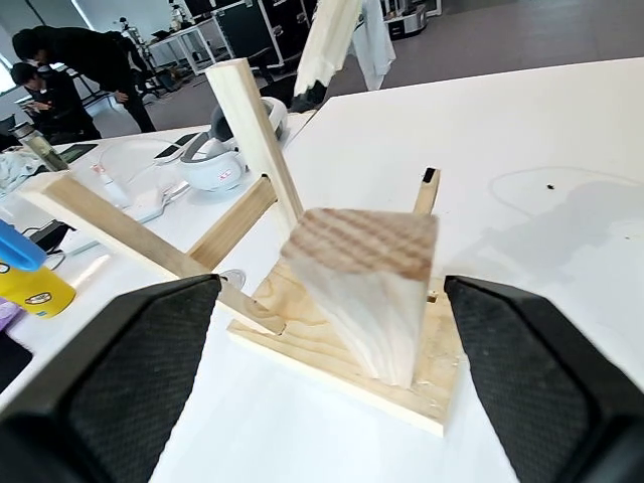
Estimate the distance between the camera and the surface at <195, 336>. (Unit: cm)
8.5 cm

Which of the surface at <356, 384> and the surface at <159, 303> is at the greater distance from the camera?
the surface at <356, 384>

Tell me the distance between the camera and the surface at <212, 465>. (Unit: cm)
27.1 cm

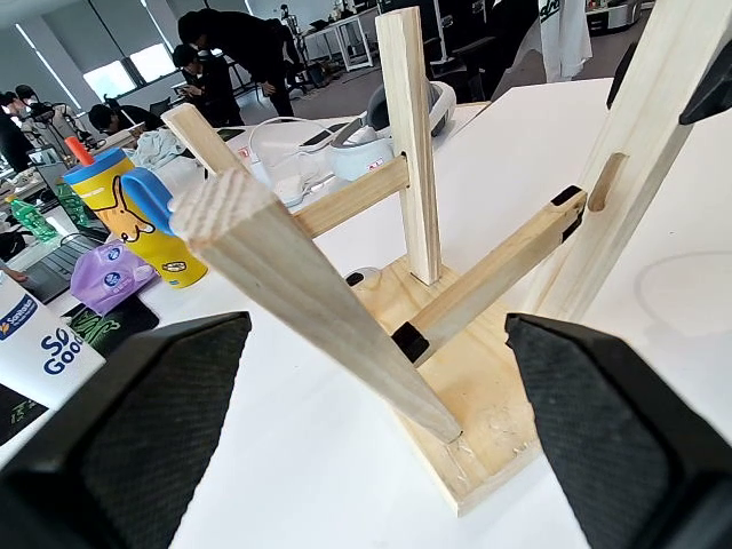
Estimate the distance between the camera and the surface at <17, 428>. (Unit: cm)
43.9 cm

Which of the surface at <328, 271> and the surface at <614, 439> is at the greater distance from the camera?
the surface at <328, 271>

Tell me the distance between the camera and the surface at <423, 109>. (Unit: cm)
21.8 cm

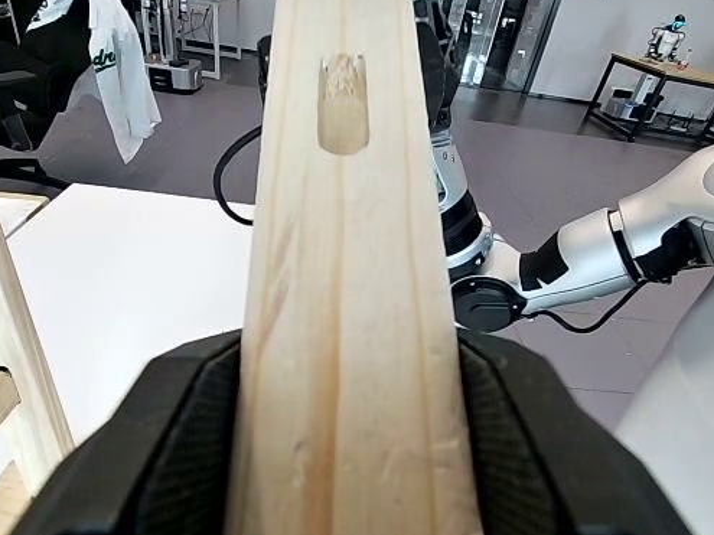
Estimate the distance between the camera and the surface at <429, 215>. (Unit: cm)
9.2 cm

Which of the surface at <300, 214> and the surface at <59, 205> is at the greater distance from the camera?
the surface at <59, 205>

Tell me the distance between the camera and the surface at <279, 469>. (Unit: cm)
6.7 cm

